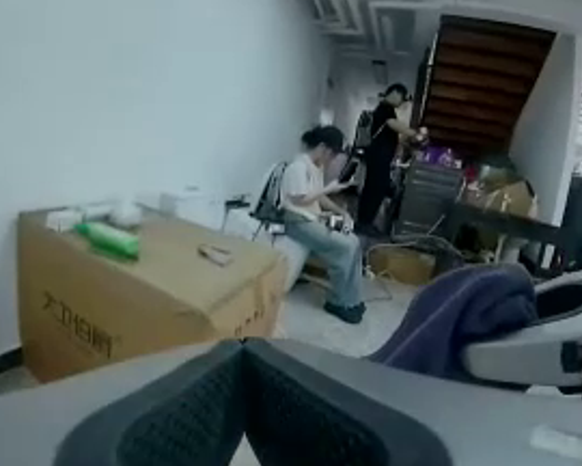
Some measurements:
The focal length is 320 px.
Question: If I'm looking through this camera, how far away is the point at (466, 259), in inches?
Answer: It's about 108.3 in away.

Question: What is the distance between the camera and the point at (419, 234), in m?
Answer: It's 3.088 m away.

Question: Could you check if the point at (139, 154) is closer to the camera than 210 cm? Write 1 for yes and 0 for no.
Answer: 1

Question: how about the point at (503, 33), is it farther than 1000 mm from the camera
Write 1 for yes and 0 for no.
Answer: 1

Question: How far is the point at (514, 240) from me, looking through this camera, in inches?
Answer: 108.4 in.

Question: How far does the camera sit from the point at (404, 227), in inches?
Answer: Looks like 123.4 in.

